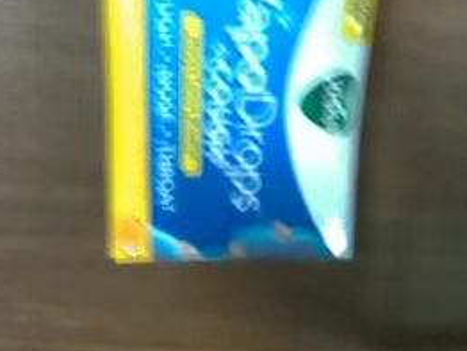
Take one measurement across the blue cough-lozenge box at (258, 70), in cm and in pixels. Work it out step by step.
Real size ≈ 7.6 cm
Edges: (107, 70), (366, 70)
Size in the image = 366 - 107 = 259 px
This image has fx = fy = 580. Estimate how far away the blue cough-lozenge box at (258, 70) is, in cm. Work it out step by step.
Distance from the camera = focal length · real size / size in the image = 580 · 7.6 / 259 = 17.0 cm
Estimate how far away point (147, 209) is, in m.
0.182
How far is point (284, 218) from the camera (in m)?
0.192
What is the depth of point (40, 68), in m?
0.188
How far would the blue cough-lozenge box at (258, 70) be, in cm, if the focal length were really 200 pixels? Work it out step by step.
Distance from the camera = focal length · real size / size in the image = 200 · 7.6 / 259 = 5.9 cm
